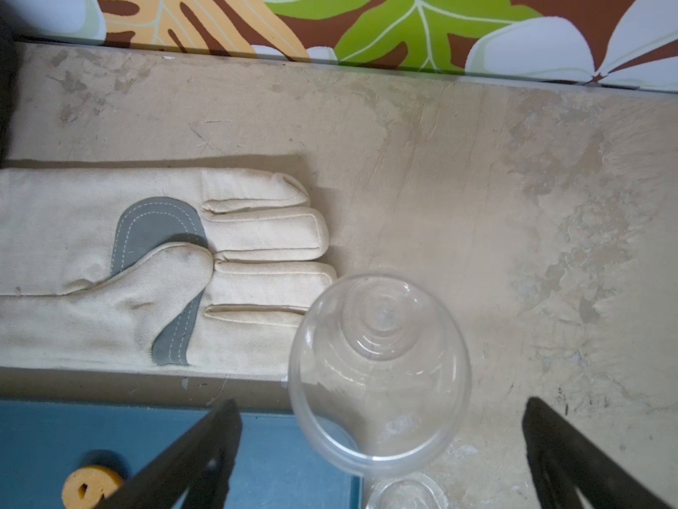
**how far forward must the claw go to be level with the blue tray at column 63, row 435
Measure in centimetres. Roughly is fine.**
6 cm

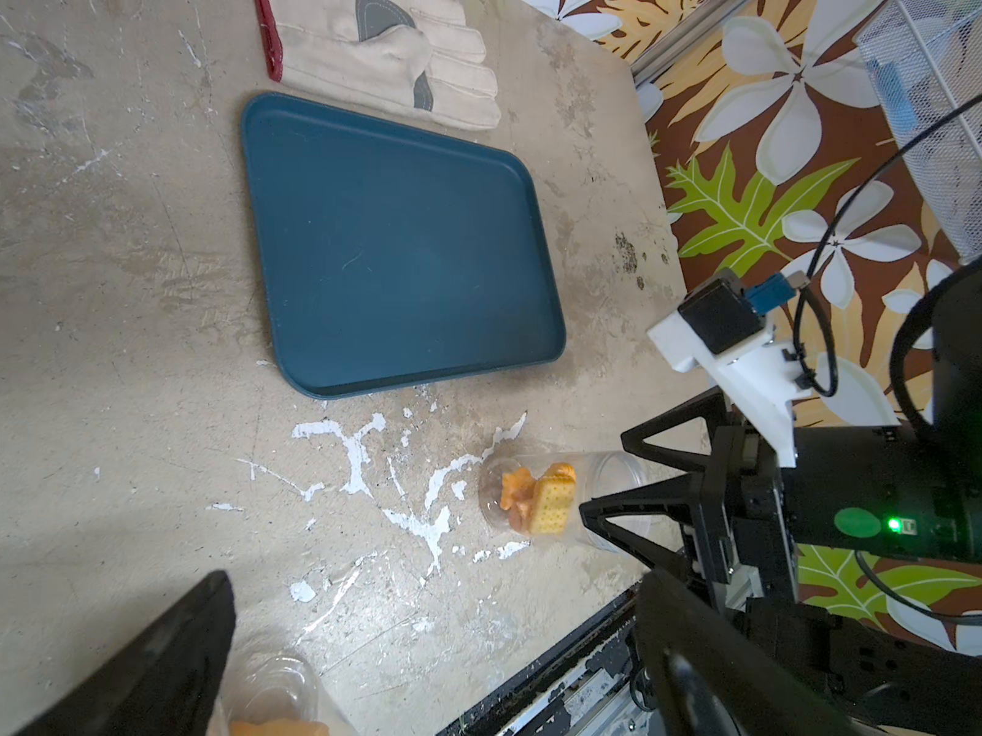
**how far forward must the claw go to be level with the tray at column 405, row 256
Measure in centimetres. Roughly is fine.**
30 cm

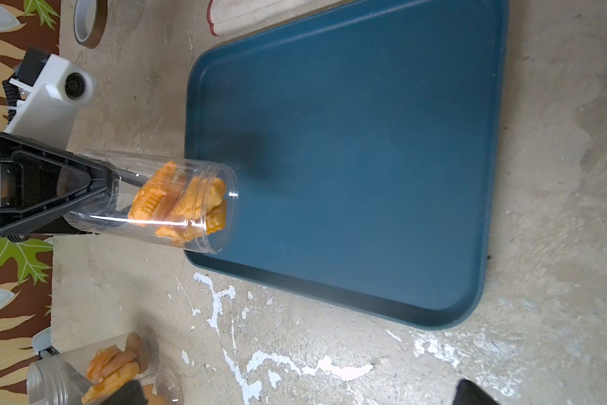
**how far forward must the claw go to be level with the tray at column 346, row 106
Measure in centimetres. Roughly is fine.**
20 cm

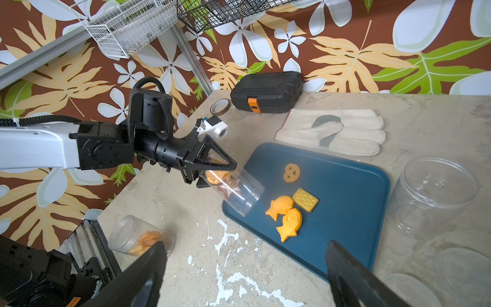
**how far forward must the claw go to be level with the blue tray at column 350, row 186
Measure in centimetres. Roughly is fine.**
22 cm

